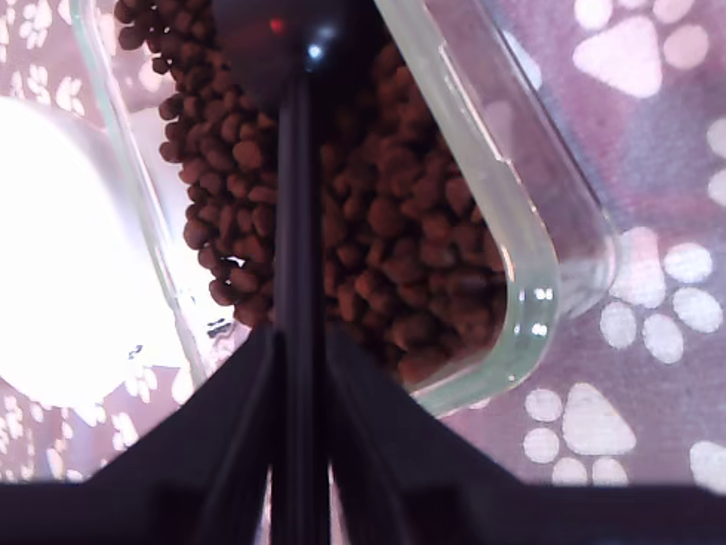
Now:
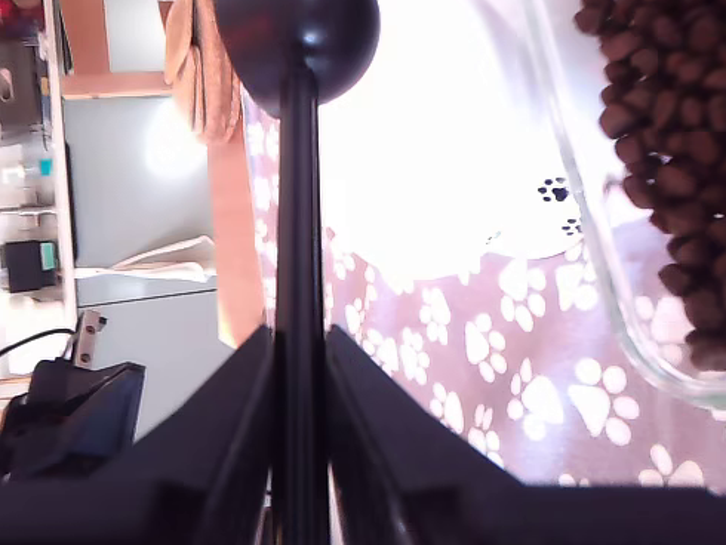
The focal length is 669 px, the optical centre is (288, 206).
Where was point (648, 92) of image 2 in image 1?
[215, 208]
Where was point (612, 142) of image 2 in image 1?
[196, 253]
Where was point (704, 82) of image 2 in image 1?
[249, 196]
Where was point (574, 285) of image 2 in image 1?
hidden
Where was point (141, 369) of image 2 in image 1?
out of view
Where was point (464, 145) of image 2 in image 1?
[94, 267]
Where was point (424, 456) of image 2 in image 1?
on the gripper
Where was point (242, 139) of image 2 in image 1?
out of view
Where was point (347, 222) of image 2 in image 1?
[7, 359]
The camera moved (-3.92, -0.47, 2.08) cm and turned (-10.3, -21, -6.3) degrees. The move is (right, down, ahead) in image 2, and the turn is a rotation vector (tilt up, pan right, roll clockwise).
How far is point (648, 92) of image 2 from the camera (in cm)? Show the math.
Match in image 1: (215, 208)
Lens distortion: small
Without the rotation = (215, 208) rotated by (10.3, 21, 6.3) degrees = (473, 89)
Parallax in x = 473 - 648 = -175 px
Pixels from centre = 473 - 288 = 185 px
Depth = (focal length * move right - pixels from centre * move ahead) / parallax = (669 * (-3.92) - 185 * 2.08) / (-175) = (-2622.48 - 384.8) / (-175) = -3007.28 / (-175) = 17.2 cm
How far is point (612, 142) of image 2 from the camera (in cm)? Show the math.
Match in image 1: (196, 253)
Lens distortion: small
Without the rotation = (196, 253) rotated by (10.3, 21, 6.3) degrees = (447, 134)
Parallax in x = 447 - 612 = -165 px
Pixels from centre = 447 - 288 = 159 px
Depth = (focal length * move right - pixels from centre * move ahead) / parallax = (669 * (-3.92) - 159 * 2.08) / (-165) = (-2622.48 - 330.72) / (-165) = -2953.2 / (-165) = 17.9 cm
